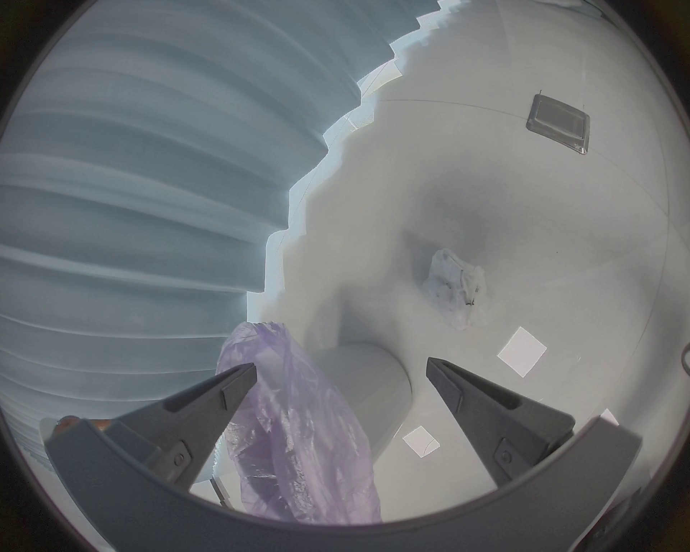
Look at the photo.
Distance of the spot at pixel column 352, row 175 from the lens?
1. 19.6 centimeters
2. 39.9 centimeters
2
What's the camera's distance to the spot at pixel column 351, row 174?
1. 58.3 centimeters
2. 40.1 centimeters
2
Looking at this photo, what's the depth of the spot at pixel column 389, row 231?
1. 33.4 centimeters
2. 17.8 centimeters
1
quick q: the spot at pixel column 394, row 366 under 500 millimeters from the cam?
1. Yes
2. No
1
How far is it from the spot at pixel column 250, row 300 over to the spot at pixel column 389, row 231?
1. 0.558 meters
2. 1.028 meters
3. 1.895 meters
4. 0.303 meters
1
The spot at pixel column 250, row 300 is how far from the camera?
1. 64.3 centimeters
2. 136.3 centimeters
1
